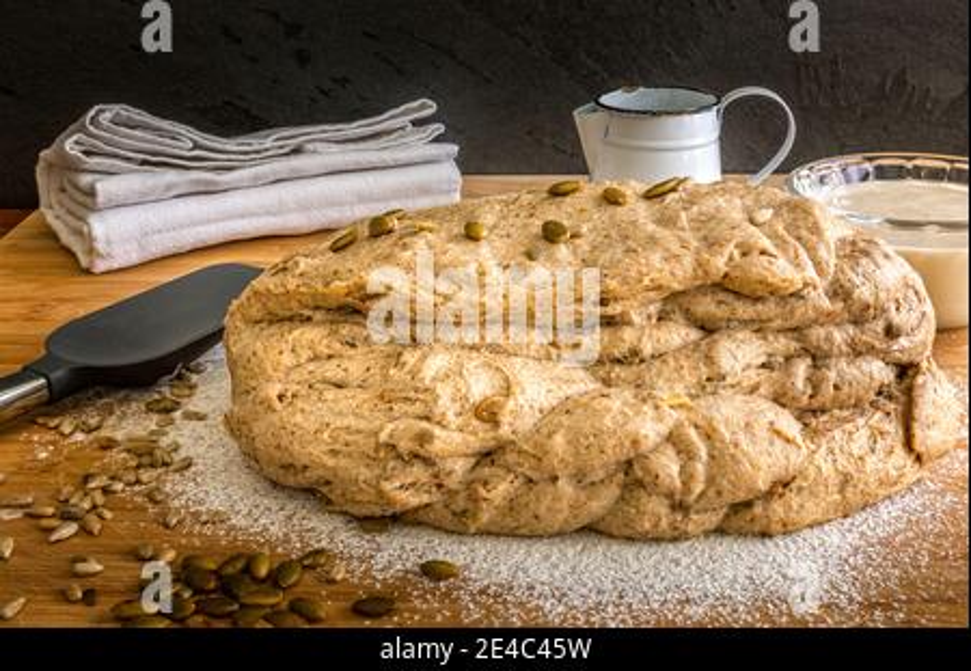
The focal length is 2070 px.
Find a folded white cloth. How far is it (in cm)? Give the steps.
Position in the image: (231, 182)
Endpoints: (42, 195), (452, 160)
Apparent size = sqrt((452 - 42)^2 + (195 - 160)^2) = 411 px
Physical size: about 21.8 cm
Distance from the camera = focal length * physical size / apparent size = 2070 * 21.8 / 411 = 109.8 cm
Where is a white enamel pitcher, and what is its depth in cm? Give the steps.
Position in the image: (665, 132)
Endpoints: (581, 137), (795, 130)
Apparent size = sqrt((795 - 581)^2 + (137 - 130)^2) = 214 px
Physical size: about 10.5 cm
Distance from the camera = focal length * physical size / apparent size = 2070 * 10.5 / 214 = 101.6 cm
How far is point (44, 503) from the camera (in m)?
0.863
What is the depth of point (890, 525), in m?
0.833
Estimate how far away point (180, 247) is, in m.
1.090
